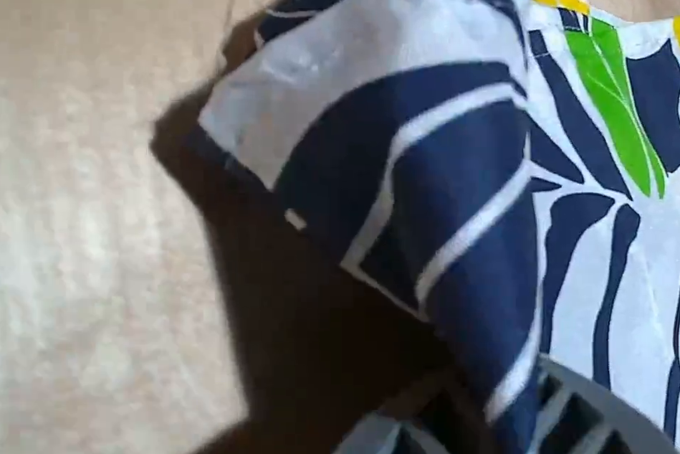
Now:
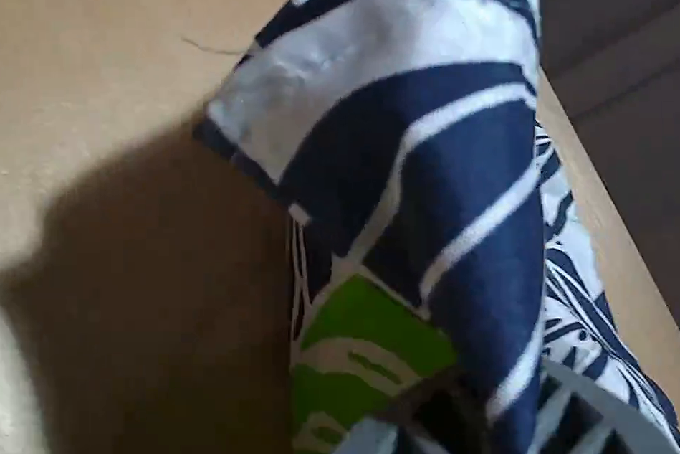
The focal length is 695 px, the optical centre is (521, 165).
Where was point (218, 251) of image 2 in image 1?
hidden
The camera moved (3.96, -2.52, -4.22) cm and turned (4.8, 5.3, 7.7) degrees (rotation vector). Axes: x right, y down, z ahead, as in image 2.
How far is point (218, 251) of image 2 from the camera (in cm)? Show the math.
Same point in image 1: hidden, so can't triangulate
Estimated depth ≈ 18.7 cm
